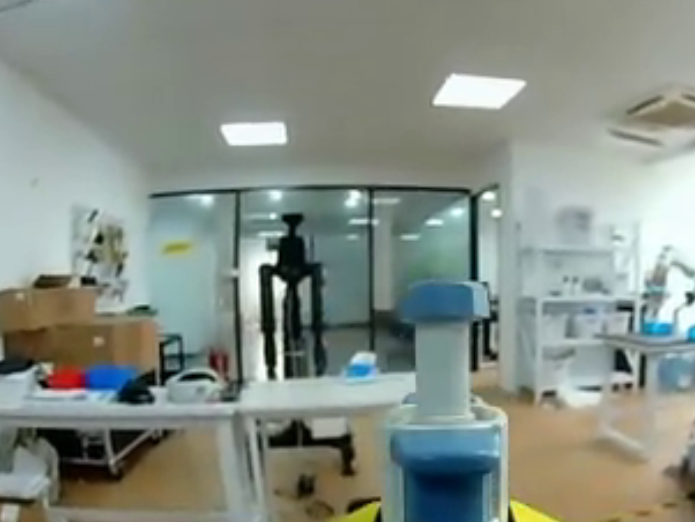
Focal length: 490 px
depth to the surface at column 155, row 513 = 1.8 m
range delta the surface at column 391, row 116 minus the surface at column 636, row 68 = 1.5 m
the surface at column 596, row 384 camera distance = 4.2 m
the surface at column 88, row 250 or the surface at column 483, row 202 farther away = The surface at column 483, row 202
the surface at column 155, row 513 distance from the surface at column 483, row 202 = 5.1 m
the surface at column 342, row 206 distance to camera = 5.9 m
